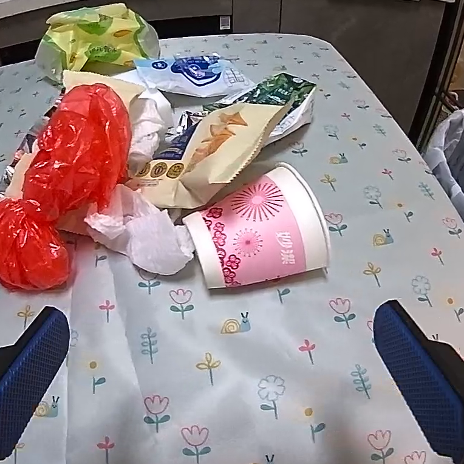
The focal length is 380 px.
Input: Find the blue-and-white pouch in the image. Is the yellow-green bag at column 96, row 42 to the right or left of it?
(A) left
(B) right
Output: (A)
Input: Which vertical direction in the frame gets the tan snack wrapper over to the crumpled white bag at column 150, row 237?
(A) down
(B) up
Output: (A)
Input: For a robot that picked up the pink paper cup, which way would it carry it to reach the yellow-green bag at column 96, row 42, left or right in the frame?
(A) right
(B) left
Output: (B)
